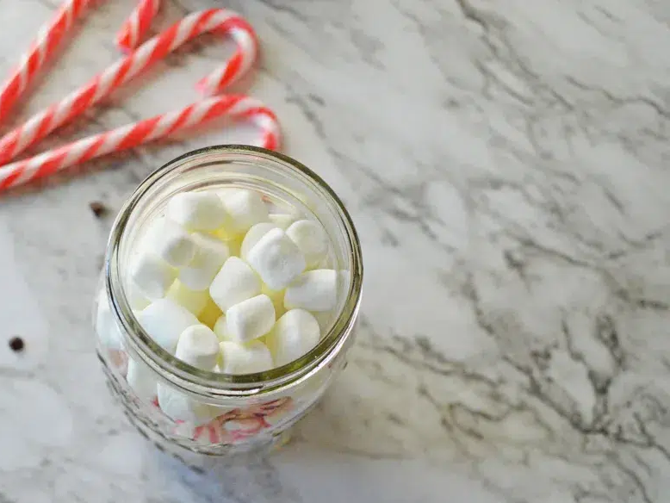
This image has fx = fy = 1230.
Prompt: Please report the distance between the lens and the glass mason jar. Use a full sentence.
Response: The distance from the camera to the glass mason jar is 15.0 inches.

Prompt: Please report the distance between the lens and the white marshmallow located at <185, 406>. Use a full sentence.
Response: The distance from the camera to the white marshmallow located at <185, 406> is 15.6 inches.

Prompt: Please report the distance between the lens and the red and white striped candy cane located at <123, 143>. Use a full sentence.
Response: The distance from the camera to the red and white striped candy cane located at <123, 143> is 19.5 inches.

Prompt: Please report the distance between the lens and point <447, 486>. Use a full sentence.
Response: The distance from the camera to point <447, 486> is 18.4 inches.

